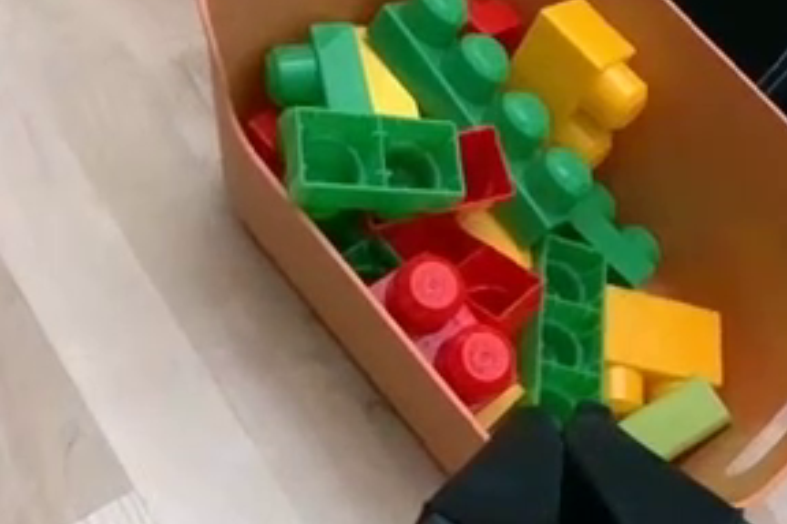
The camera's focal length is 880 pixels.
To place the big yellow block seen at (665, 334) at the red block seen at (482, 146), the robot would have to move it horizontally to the left in the image.
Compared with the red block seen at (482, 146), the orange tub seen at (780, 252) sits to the right in the photo.
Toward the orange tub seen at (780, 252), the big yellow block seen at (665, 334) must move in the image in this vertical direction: up.
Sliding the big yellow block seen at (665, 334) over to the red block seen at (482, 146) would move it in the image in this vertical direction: up.
